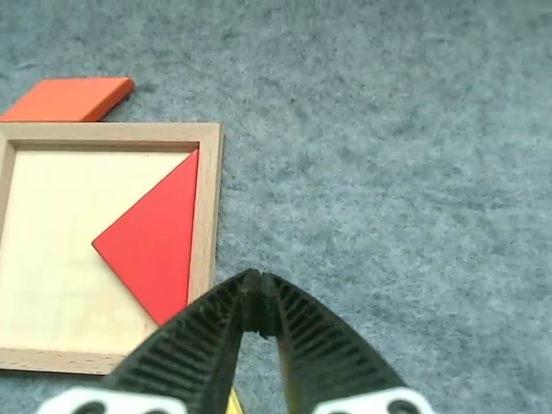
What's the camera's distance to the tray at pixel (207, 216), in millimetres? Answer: Its depth is about 185 mm.
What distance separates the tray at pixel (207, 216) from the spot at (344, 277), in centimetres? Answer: Straight line: 7.1 cm.
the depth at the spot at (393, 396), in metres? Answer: It's roughly 0.077 m from the lens.
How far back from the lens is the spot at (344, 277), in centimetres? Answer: The depth is 18.2 cm.
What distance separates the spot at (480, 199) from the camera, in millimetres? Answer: 186 mm.
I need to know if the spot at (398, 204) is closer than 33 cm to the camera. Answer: yes
